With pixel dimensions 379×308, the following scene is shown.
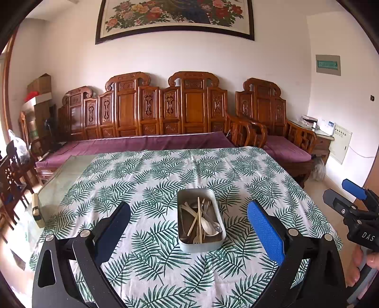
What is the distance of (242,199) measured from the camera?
51.4cm

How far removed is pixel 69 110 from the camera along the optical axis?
4.167 ft

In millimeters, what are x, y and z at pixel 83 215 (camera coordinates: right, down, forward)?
(-385, 200, 400)

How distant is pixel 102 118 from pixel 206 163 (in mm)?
1302

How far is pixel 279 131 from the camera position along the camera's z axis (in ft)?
4.960

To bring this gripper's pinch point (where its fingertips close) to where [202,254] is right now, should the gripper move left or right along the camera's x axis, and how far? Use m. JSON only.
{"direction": "right", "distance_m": 0.036}

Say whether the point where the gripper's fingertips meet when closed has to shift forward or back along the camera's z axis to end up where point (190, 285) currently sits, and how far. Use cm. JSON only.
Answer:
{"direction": "forward", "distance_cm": 11.9}

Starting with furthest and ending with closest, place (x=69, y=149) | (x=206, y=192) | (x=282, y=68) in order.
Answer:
(x=282, y=68) → (x=69, y=149) → (x=206, y=192)

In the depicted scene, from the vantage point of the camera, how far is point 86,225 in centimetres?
36.7

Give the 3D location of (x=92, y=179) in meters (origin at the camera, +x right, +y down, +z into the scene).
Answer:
(-0.472, 0.088, 0.591)

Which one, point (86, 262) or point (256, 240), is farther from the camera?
point (256, 240)

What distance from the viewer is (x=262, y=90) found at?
1.374m

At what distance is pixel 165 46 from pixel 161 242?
64.61 inches

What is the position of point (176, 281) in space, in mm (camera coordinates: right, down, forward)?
(-31, 286, 259)

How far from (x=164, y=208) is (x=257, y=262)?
34.5cm

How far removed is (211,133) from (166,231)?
1.189 meters

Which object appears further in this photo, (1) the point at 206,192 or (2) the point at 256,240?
(1) the point at 206,192

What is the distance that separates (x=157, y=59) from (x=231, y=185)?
141.3cm

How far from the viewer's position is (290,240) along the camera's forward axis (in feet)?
0.201

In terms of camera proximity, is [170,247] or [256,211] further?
[170,247]

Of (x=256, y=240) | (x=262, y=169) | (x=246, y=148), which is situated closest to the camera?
(x=256, y=240)

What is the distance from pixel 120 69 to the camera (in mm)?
1215

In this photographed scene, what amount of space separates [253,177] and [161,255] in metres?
0.516

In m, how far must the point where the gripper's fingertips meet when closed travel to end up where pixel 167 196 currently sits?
0.416

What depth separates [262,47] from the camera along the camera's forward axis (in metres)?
1.176

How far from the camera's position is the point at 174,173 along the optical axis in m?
0.656

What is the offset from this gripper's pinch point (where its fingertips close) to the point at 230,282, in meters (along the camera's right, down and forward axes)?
(0.100, 0.258, 0.118)
